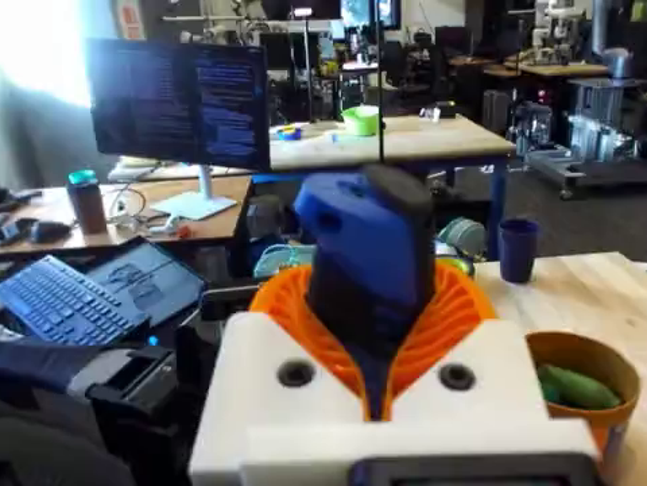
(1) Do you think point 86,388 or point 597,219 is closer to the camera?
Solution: point 86,388
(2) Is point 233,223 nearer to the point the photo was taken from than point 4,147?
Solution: yep
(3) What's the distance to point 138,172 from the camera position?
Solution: 1.98 metres
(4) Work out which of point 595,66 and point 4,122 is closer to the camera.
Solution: point 4,122
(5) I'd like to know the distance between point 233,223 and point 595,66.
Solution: 3.69 metres
